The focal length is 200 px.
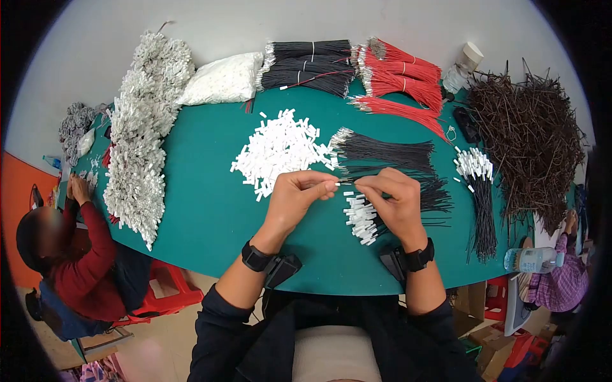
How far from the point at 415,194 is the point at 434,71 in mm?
421

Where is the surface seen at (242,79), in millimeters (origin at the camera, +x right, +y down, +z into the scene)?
(-143, -278, 401)

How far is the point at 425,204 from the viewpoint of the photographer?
13.88 inches

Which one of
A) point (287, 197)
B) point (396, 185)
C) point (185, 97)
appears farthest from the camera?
point (185, 97)

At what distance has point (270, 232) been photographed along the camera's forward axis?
0.28 m

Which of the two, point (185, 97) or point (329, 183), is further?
point (185, 97)

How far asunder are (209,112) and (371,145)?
40.8 centimetres

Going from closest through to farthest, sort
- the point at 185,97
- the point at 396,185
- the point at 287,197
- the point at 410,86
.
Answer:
the point at 396,185, the point at 287,197, the point at 410,86, the point at 185,97

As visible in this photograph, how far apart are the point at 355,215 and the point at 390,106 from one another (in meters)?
0.28

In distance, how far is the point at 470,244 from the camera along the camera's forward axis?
12.53 inches

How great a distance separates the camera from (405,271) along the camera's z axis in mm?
295

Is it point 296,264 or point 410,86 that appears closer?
point 296,264

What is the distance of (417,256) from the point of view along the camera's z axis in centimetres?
25.9

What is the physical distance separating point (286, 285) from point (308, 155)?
10.11 inches

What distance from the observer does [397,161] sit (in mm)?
370

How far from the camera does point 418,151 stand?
1.210 ft

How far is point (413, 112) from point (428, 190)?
0.647 feet

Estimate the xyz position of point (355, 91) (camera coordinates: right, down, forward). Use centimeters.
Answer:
(13.0, -25.2, 41.7)

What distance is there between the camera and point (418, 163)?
367 millimetres

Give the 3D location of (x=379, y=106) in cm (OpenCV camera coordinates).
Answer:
(18.0, -20.4, 39.8)

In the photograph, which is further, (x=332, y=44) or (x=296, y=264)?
(x=332, y=44)

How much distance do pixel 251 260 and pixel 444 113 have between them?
57.6 centimetres

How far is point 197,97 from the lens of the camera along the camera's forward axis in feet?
1.38
